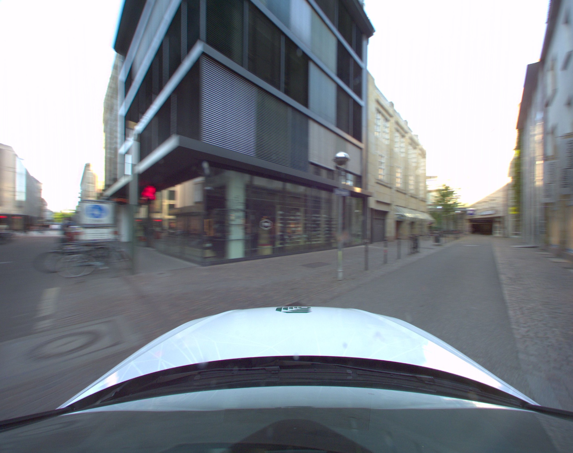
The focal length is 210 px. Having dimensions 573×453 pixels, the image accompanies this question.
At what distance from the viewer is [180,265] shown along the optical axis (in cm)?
758

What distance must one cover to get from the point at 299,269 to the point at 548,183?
14.3 meters

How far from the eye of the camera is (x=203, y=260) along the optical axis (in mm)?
7892

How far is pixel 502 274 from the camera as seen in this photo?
6595 mm

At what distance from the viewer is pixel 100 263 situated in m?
6.61

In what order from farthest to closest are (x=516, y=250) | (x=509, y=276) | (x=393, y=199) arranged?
(x=393, y=199)
(x=516, y=250)
(x=509, y=276)

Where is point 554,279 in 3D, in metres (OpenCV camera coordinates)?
(7.31, 1.49, 5.94)

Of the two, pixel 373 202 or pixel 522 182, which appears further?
pixel 522 182

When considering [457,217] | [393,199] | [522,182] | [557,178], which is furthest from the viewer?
[457,217]

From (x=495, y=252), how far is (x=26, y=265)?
22495mm

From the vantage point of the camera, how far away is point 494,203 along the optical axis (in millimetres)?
35433

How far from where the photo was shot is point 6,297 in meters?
4.55

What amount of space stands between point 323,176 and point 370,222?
6676 mm

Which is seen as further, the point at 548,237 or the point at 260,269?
the point at 548,237

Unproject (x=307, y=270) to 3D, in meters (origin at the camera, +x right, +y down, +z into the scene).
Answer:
(0.56, 1.50, 7.23)

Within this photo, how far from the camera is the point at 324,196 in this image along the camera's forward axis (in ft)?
45.6

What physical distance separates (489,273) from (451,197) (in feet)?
111

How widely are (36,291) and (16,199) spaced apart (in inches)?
2598

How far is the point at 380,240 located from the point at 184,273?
19429mm

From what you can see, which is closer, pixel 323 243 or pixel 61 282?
pixel 61 282

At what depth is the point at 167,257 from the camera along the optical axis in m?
9.54

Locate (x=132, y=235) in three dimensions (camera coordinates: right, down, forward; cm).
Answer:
(-470, 29, 636)

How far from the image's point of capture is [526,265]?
7.97 m
